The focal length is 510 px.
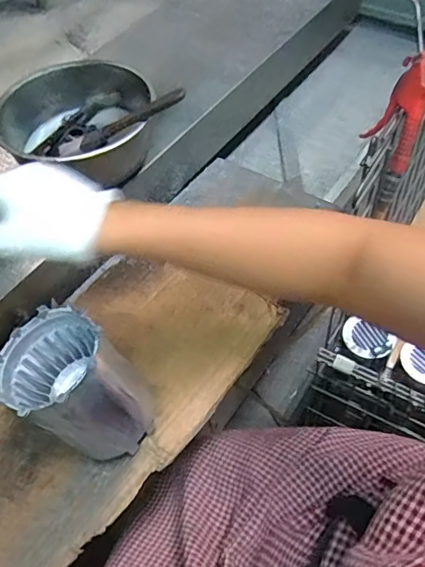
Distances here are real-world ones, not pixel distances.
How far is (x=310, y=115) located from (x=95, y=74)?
0.377 metres

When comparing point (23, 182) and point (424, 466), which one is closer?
point (23, 182)

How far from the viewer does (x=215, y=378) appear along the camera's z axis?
1.688 feet

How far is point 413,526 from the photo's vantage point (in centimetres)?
29.1

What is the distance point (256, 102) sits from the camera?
2.704 feet

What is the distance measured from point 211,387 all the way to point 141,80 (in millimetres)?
390

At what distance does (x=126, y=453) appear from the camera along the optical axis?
1.546 feet

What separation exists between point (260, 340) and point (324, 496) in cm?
18.1

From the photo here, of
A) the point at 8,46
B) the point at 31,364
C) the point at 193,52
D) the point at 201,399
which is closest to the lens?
the point at 31,364

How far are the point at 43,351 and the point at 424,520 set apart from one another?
13.12 inches

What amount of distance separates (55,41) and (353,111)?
2.084 feet

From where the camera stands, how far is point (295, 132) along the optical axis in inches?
32.97

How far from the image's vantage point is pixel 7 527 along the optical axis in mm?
452

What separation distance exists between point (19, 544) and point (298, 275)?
0.332m

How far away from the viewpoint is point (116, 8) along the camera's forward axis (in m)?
1.114

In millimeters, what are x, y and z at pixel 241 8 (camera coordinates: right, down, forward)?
(48, -452, 843)

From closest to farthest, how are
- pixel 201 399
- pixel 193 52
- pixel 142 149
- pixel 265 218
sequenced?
pixel 265 218, pixel 201 399, pixel 142 149, pixel 193 52

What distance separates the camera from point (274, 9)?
0.841 meters

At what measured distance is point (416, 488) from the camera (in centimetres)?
30.7

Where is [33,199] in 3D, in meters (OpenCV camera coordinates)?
(-0.139, -0.065, 0.402)

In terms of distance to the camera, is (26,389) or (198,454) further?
(198,454)

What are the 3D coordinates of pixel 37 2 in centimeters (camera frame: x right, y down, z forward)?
(-39.3, -63.2, 116.7)

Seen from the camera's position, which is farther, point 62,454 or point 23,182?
point 62,454
